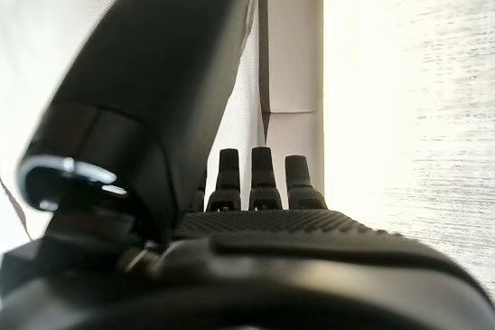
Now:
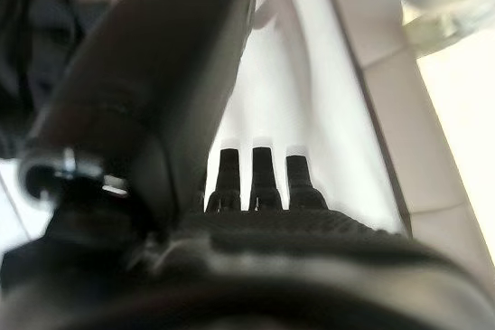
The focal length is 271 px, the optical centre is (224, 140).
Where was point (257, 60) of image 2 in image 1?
out of view
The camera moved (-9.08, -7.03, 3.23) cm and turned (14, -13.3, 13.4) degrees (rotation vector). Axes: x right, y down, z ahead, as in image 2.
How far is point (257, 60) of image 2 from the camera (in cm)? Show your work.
In image 1: out of view, so can't triangulate
Depth ≈ 32.6 cm
